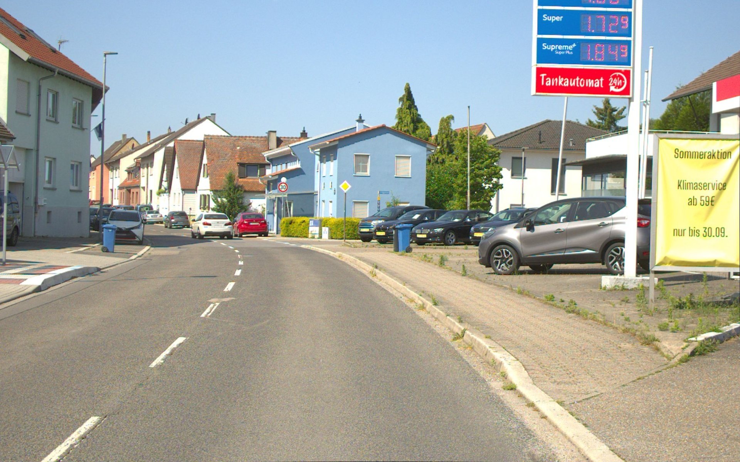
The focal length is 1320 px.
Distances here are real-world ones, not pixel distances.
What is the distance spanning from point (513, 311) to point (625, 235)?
8566mm

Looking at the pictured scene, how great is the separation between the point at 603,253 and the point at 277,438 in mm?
18226

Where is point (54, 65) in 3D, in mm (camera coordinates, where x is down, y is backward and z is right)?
(-6615, -54562, -12911)

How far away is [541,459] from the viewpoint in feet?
26.8

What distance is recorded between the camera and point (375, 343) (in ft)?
48.7

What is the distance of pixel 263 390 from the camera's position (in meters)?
11.0

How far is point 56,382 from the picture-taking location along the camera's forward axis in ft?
37.5

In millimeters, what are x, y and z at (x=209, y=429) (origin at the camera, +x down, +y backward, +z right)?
(1378, -8999, -1076)

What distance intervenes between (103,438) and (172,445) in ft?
1.74

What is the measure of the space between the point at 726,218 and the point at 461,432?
347 inches

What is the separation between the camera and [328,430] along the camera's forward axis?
29.2ft

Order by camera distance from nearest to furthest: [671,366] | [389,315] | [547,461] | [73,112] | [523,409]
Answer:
[547,461], [523,409], [671,366], [389,315], [73,112]

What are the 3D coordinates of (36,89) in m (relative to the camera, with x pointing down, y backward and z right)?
(-5.41, -52.75, -13.25)

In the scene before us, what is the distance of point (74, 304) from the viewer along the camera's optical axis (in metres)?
20.8

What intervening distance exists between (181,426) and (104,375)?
113 inches

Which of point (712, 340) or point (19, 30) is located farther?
point (19, 30)

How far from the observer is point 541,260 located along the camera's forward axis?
27.0 meters

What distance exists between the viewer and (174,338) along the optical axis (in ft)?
50.0

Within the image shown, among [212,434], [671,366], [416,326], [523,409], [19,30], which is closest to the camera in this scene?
[212,434]

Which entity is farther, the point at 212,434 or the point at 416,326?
the point at 416,326

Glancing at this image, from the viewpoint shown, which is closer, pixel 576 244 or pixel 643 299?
pixel 643 299

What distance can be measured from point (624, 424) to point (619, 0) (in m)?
13.5

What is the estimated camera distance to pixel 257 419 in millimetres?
9402
